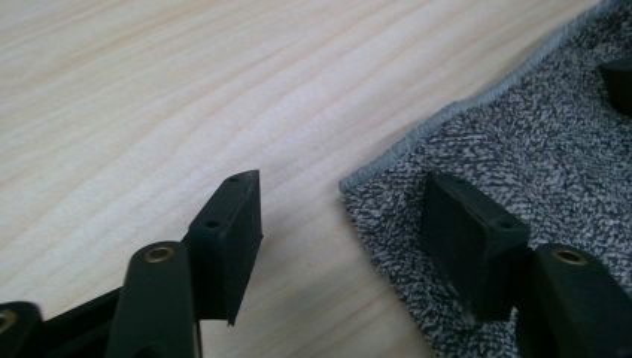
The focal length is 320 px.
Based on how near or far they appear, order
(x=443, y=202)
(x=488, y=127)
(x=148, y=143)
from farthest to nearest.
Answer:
(x=148, y=143), (x=488, y=127), (x=443, y=202)

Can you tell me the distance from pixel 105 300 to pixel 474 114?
4.47 inches

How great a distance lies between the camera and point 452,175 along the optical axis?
0.09 meters

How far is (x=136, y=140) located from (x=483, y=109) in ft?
0.43

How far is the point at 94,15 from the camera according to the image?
0.15 meters

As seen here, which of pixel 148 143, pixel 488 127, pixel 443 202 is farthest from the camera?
pixel 148 143

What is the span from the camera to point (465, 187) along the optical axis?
0.08m

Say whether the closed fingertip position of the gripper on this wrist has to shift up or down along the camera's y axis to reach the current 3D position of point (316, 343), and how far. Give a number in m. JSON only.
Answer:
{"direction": "down", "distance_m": 0.046}

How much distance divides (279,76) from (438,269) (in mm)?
98

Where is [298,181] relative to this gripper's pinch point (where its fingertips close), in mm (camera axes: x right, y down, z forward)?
(-16, -7, 9)

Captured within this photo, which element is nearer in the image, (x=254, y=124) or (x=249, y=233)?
(x=249, y=233)

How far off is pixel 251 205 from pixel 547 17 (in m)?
0.16

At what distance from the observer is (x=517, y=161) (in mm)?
103

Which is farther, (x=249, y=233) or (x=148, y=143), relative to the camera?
(x=148, y=143)

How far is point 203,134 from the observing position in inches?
5.04

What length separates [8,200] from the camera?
0.12m

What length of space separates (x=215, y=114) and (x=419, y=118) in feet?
0.27

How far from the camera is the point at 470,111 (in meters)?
0.11

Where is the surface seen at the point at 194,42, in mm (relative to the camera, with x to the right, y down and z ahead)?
(-54, -61, 143)

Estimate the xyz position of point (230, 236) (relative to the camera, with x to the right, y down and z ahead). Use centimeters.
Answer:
(-1.9, 1.3, 7.1)

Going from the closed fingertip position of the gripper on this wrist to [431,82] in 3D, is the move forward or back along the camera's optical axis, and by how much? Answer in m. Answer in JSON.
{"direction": "forward", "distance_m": 0.024}

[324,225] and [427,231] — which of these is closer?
[427,231]

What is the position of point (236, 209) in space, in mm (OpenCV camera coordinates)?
(-19, 7, 77)

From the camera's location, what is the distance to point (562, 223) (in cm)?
9.7

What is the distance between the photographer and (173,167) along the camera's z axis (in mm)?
123

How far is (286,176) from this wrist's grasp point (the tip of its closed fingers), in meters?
0.02
